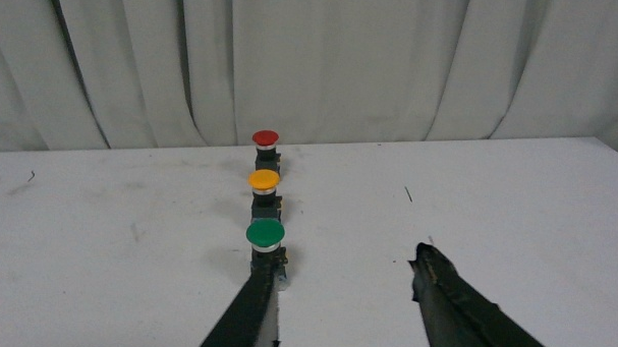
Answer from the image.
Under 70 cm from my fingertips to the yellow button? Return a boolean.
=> True
